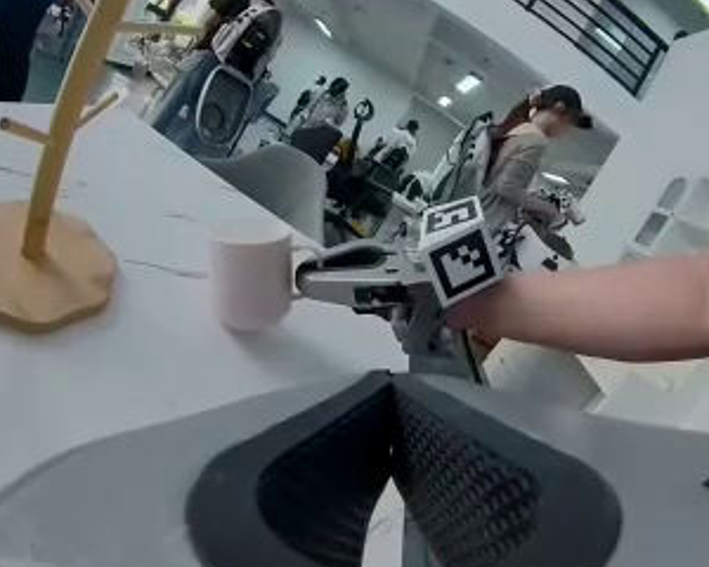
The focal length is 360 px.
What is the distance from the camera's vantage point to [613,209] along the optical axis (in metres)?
2.442

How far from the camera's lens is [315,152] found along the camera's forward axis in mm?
2340

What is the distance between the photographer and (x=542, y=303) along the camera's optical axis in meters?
0.332

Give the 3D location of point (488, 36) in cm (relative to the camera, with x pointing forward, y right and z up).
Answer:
(261.9, 122.0, 223.8)

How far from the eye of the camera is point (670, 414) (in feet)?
4.609

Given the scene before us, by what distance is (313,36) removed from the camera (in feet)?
13.705

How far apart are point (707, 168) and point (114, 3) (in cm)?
291.2

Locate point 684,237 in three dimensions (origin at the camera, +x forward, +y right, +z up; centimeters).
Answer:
(161.8, 194.1, 17.2)

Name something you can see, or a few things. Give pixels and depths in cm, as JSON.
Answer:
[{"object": "cup", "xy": [256, 282], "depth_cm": 34.4}]

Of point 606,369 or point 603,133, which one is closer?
point 606,369

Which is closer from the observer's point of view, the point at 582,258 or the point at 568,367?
the point at 568,367

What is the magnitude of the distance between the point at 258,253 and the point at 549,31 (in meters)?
3.698

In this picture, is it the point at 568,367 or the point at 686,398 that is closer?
the point at 686,398

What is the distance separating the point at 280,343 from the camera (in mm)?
390

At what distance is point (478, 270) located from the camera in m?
0.311

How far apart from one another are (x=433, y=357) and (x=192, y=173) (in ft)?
1.639

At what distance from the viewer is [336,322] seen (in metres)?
0.485

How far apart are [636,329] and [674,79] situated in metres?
3.623
